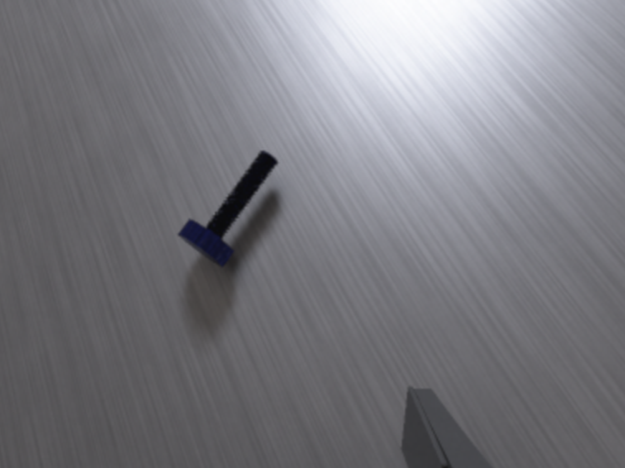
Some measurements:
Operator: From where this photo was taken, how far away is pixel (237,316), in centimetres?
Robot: around 20.4 cm
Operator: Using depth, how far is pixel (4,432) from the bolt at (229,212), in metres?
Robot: around 0.111 m
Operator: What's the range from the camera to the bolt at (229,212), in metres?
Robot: around 0.206 m
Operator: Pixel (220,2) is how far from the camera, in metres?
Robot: around 0.261 m
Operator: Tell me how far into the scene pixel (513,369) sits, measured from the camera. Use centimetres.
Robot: around 18.0 cm
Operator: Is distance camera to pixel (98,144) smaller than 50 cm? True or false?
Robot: true
